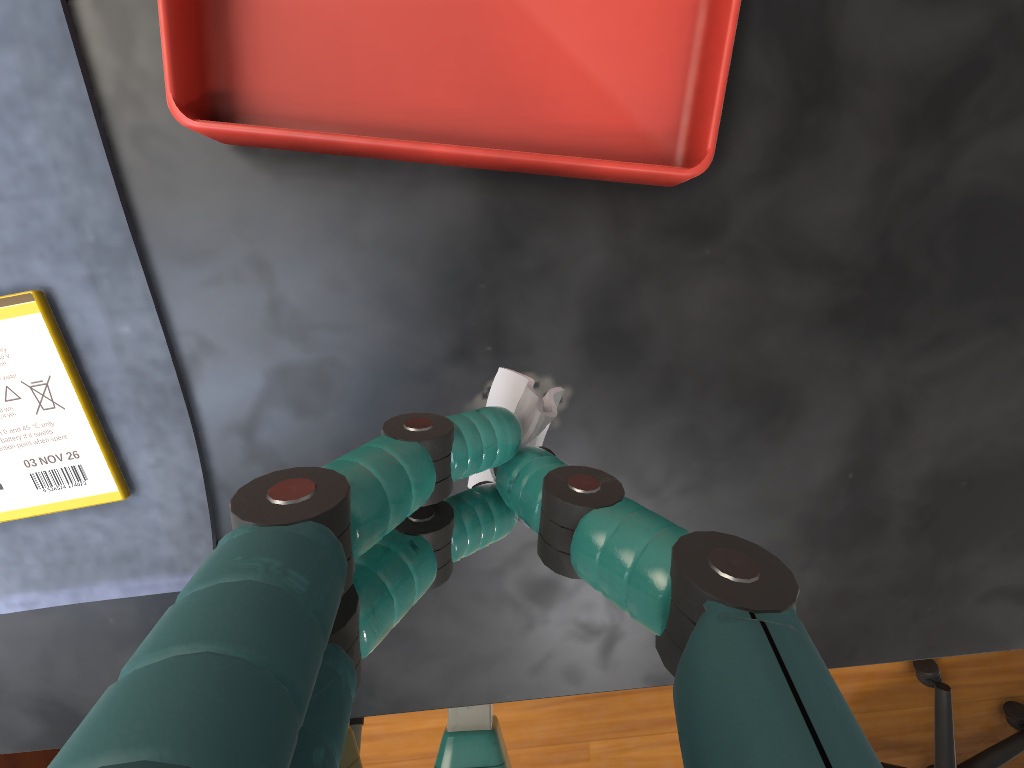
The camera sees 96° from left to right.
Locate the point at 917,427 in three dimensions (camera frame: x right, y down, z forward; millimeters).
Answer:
(173, 19, 197)

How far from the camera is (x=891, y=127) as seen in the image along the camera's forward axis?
0.548ft

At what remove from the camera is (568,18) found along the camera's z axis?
0.502 feet

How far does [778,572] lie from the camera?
0.078 metres

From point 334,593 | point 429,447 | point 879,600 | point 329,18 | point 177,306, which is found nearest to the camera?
point 334,593

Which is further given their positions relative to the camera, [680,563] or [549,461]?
[549,461]

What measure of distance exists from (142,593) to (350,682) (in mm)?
190

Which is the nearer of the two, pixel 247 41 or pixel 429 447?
pixel 429 447

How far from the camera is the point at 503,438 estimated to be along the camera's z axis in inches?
4.43

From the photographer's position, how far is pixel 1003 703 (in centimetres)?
122.1

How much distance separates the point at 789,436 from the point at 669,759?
1.461 meters

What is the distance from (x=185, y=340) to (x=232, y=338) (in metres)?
0.018

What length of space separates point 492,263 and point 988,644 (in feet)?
0.994

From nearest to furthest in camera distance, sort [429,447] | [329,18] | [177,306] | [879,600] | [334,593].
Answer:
[334,593], [429,447], [329,18], [177,306], [879,600]

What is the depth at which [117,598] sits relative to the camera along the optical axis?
0.202 metres

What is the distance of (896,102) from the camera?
165 millimetres

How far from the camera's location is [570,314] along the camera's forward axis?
7.10 inches

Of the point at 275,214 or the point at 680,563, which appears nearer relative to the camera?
the point at 680,563

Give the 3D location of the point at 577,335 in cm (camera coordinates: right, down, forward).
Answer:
(2.6, -1.9, 18.3)

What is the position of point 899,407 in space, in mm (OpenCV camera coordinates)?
(163, 10, 194)

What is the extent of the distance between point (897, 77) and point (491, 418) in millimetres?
190

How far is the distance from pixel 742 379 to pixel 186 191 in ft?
0.731

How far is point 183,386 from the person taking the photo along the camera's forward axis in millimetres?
182
